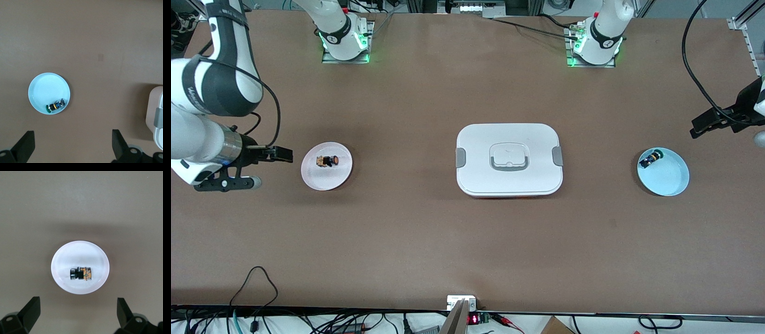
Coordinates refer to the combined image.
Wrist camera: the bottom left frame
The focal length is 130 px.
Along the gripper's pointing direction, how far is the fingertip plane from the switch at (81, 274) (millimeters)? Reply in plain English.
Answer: The fingertips would draw even with the switch at (81, 274) after a forward move of 246 mm.
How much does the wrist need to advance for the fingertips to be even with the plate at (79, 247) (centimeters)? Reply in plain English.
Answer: For the fingertips to be even with the plate at (79, 247), the arm must advance 25.7 cm.
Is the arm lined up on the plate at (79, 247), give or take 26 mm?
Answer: No.
